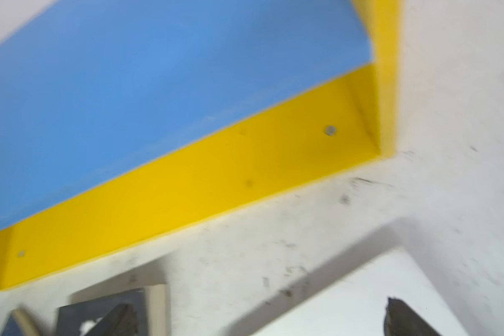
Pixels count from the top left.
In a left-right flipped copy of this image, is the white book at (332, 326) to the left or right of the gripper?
Left
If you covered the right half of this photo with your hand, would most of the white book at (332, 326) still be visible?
No
